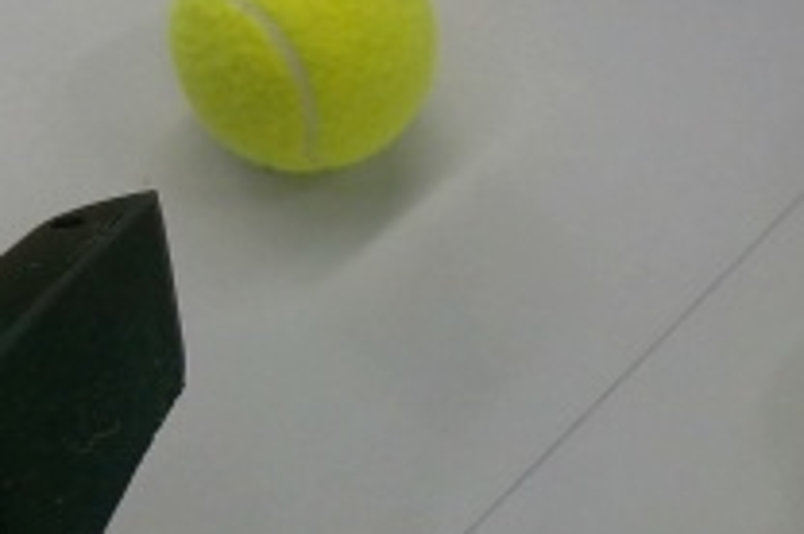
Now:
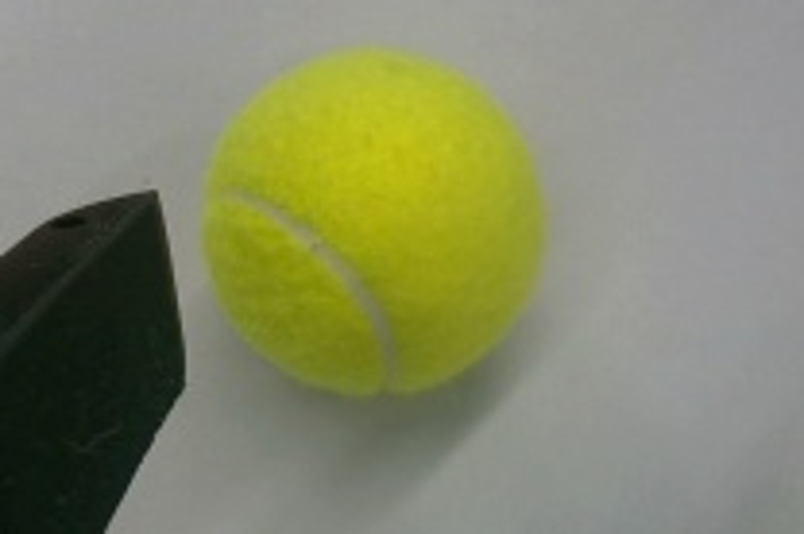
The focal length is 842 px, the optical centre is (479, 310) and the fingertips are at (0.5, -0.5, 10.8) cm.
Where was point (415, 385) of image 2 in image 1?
[340, 160]
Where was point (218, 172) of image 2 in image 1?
out of view
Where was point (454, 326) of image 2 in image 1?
[371, 109]
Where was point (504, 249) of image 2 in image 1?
[411, 49]
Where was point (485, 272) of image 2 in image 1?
[395, 67]
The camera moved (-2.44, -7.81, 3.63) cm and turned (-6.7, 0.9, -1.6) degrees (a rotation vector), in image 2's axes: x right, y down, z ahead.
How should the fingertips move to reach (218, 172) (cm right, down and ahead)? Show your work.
Same point in image 1: out of view, so can't triangulate
Depth by eye ≈ 14.9 cm
Right of the camera = (x − centre x) × depth / focal length = (218 − 479) × 14.9 / 842 = -4.6 cm
Down from the camera = (y − centre y) × depth / focal length = (172 − 310) × 14.9 / 842 = -2.4 cm
Offset = (right, down, depth) − fingertips = (-4.6, -2.4, 14.9) − (0.5, -0.5, 10.8) = (-5.1, -1.9, 4.1) cm
Between the fingers? no
